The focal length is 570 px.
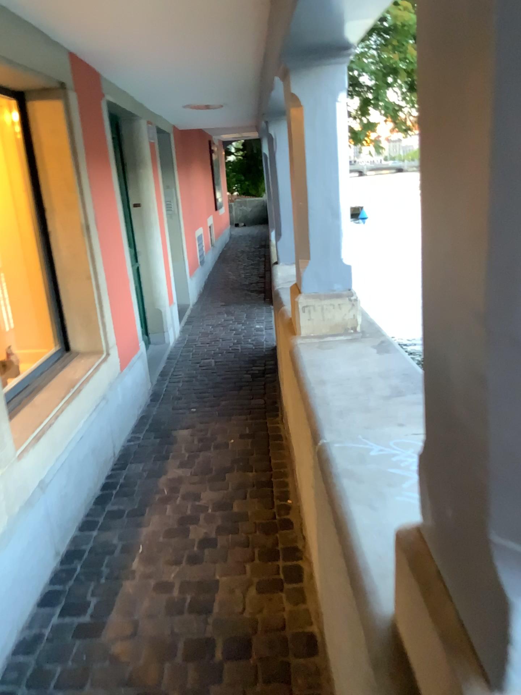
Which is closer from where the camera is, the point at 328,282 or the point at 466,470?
the point at 466,470

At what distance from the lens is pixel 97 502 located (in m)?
2.67

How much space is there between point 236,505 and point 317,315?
3.02 ft

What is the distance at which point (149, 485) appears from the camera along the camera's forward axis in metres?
2.79

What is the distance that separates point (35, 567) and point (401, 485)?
1424 mm

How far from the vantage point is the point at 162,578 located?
211 centimetres

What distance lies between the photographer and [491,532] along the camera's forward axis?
554 mm

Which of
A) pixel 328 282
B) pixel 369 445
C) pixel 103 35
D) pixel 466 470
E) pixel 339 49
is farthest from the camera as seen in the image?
pixel 103 35

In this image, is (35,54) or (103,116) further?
(103,116)

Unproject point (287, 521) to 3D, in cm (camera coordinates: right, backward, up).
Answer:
(12, -242, -76)

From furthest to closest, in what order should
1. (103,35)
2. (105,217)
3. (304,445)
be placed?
(105,217) → (103,35) → (304,445)

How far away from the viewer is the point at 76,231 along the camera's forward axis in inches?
120

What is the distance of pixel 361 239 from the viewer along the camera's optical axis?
247cm

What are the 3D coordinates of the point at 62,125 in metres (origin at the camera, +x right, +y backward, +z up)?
(-0.98, -2.87, 1.07)

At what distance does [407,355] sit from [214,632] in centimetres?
115

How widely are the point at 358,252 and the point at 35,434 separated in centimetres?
151

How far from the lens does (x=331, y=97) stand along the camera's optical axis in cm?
222

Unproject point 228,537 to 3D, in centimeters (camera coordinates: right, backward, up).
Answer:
(-13, -233, -80)

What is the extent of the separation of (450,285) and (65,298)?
2.82 m

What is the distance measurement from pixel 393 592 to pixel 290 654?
3.24ft

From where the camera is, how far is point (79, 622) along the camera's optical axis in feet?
6.32

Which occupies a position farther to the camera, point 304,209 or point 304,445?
point 304,209

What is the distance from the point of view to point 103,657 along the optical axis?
5.80 ft
